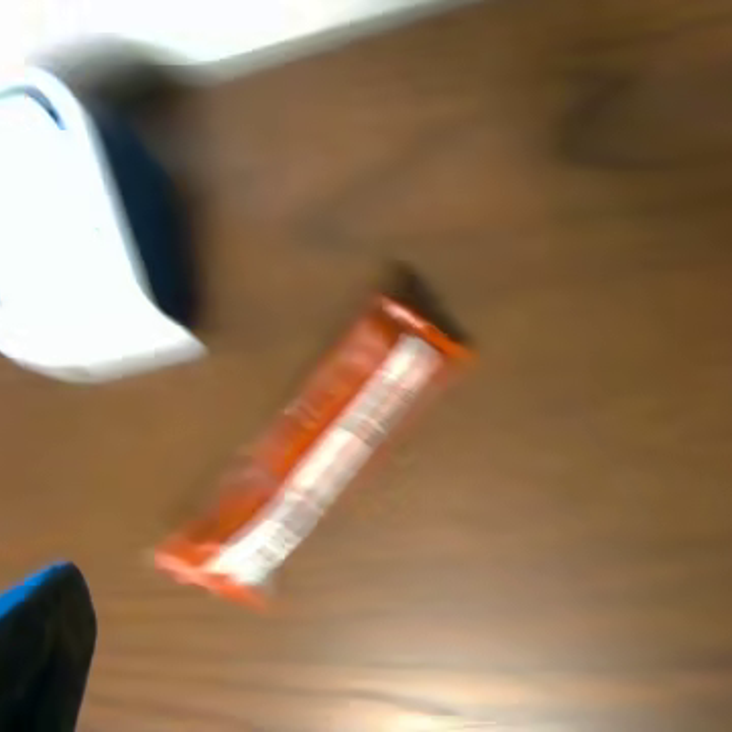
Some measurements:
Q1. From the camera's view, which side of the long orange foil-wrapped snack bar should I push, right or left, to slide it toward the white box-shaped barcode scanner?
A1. Right

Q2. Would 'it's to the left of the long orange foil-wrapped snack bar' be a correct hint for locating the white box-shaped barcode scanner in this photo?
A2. Yes

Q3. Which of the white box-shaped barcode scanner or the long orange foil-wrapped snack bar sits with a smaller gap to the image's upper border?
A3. The white box-shaped barcode scanner

